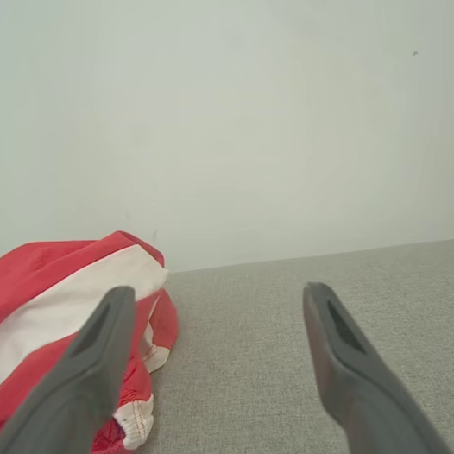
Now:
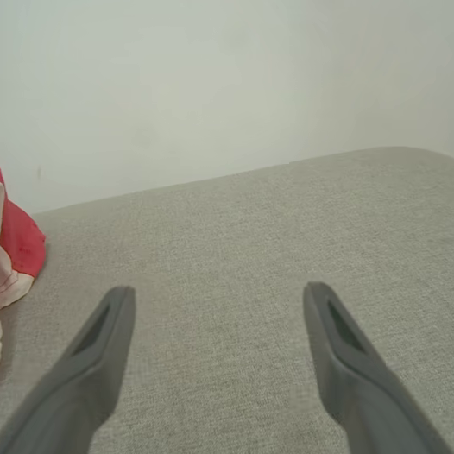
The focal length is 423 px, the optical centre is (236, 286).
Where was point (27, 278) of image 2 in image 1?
[164, 350]
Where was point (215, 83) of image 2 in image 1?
[326, 165]
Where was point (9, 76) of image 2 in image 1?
[144, 153]
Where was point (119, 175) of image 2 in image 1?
[226, 243]
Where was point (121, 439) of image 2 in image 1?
out of view
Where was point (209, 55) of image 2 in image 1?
[323, 141]
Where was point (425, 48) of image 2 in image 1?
out of view
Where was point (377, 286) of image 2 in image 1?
out of view
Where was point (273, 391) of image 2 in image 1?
out of view
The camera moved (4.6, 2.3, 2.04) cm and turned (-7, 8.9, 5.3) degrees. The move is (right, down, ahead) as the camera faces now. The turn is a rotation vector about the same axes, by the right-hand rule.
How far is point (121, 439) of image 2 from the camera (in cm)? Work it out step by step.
Same point in image 1: out of view, so can't triangulate
Depth ~ 19.7 cm
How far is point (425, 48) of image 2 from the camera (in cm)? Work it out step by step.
Same point in image 1: out of view, so can't triangulate
Depth ~ 60.3 cm
